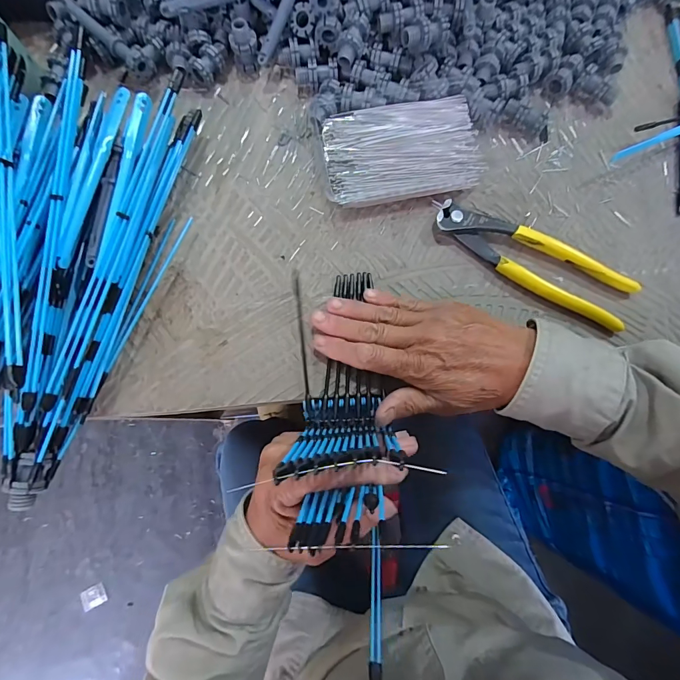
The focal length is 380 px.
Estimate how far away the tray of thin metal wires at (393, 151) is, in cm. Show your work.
Opposite edges: (324, 165), (475, 138)
True span across the view ≈ 13.2 cm
Span in pixels = sqrt((475 - 324)^2 + (165 - 138)^2) = 153 px
Depth = focal length * true span / span in pixels = 380 * 13.2 / 153 = 32.8 cm
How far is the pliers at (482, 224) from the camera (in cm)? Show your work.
Opposite edges: (444, 201), (630, 294)
True span across the view ≈ 16.7 cm
Span in pixels = sqrt((630 - 444)^2 + (294 - 201)^2) = 208 px
Depth = focal length * true span / span in pixels = 380 * 16.7 / 208 = 30.5 cm
